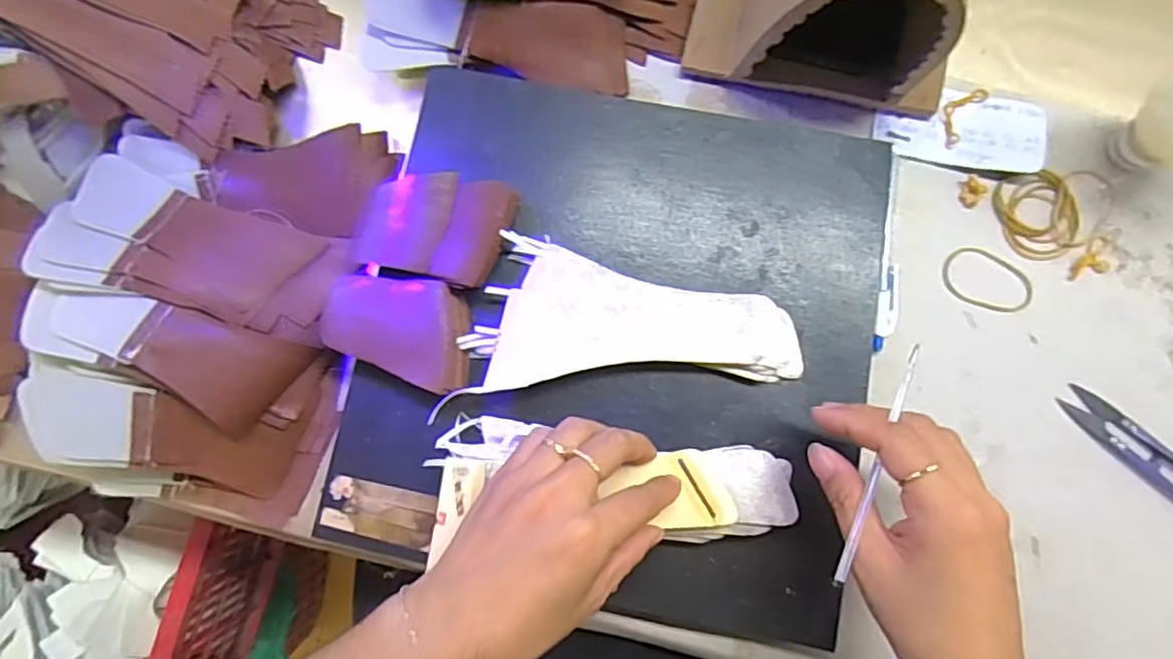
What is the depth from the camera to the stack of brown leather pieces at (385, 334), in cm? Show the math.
Edge pixels: (328, 299), (469, 362)
True size parallel to the image plane ≈ 9.1 cm
Size in the image = √((469 − 328)² + (362 − 299)²) = 154 px
Focal length ≈ 640 px
Depth = focal length × true size / size in the image = 640 × 9.1 / 154 = 37.8 cm
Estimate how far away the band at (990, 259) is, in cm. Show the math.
Edge pixels: (943, 262), (1030, 305)
True size parallel to the image plane ≈ 6.2 cm
Size in the image = √((1030 − 943)² + (305 − 262)²) = 97 px
Depth = focal length × true size / size in the image = 640 × 6.2 / 97 = 40.9 cm
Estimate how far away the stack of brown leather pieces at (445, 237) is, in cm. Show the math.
Edge pixels: (359, 219), (501, 251)
True size parallel to the image plane ≈ 8.8 cm
Size in the image = √((501 − 359)² + (251 − 219)²) = 146 px
Depth = focal length × true size / size in the image = 640 × 8.8 / 146 = 38.6 cm
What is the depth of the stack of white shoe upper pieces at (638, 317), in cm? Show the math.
Edge pixels: (431, 410), (803, 366)
True size parallel to the image plane ≈ 22.0 cm
Size in the image = √((803 − 431)² + (410 − 366)²) = 375 px
Depth = focal length × true size / size in the image = 640 × 22.0 / 375 = 37.5 cm
